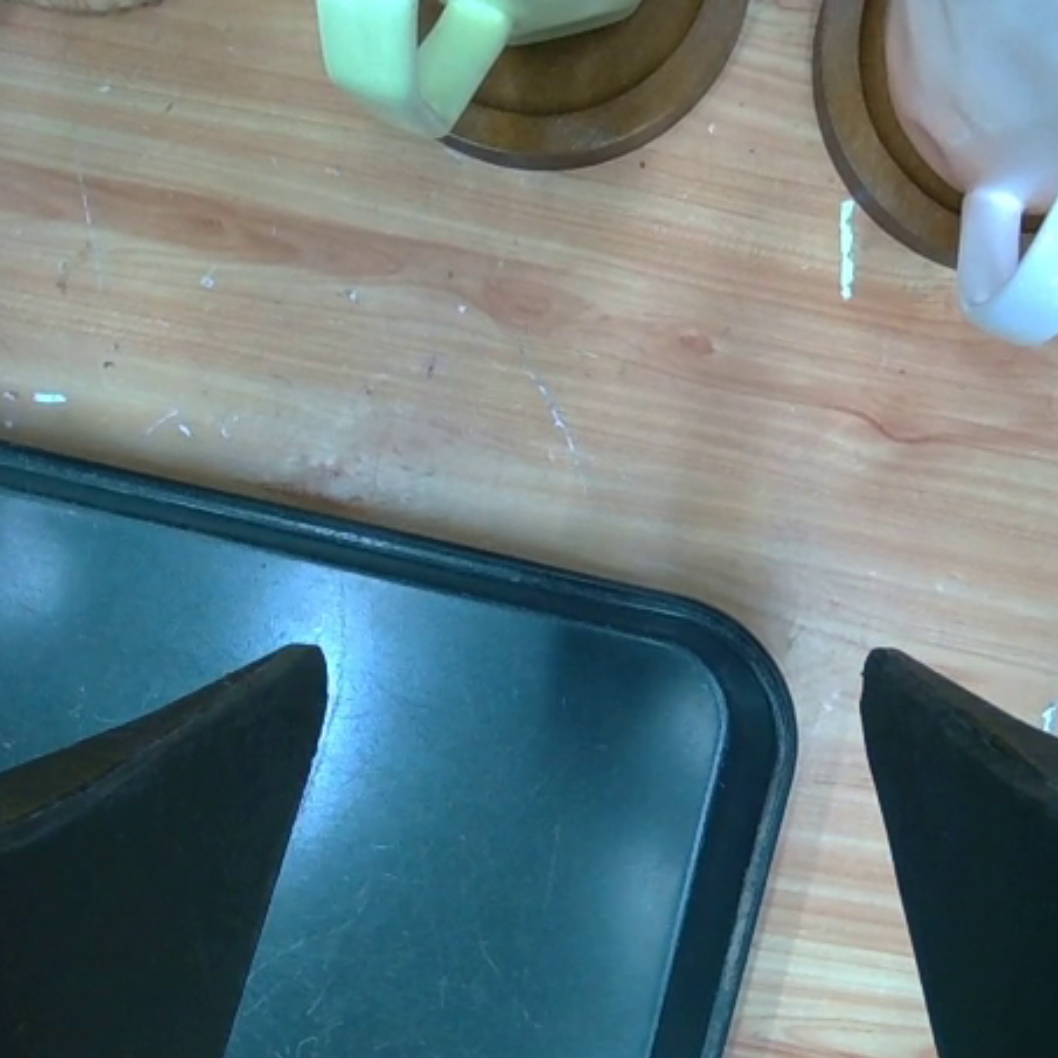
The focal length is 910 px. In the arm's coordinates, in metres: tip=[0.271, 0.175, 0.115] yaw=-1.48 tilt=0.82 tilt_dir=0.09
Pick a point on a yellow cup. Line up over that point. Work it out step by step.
Yellow cup: pixel (414, 82)
Where the gripper would land: (602, 615)
Gap right in the picture ≈ -0.029 m
Gap up in the picture ≈ 0.096 m
Picture right, in the arm's axes = (cos(yaw), sin(yaw)) = (cos(-1.48), sin(-1.48)) = (0.091, -0.996)
Picture up, in the arm's axes = (-sin(yaw), cos(yaw)) = (0.996, 0.091)
Move = gap right * picture right + gap up * picture up = -0.029 * (0.091, -0.996) + 0.096 * (0.996, 0.091) = (0.093, 0.038) m
New position = tip + move = (0.271, 0.175) + (0.093, 0.038) = (0.364, 0.213) m
Distance to move = sqrt(0.093^2 + 0.038^2) = 0.100 m
Lined up before moving (within 0.02 m)? 0.100 >= 0.02, so no
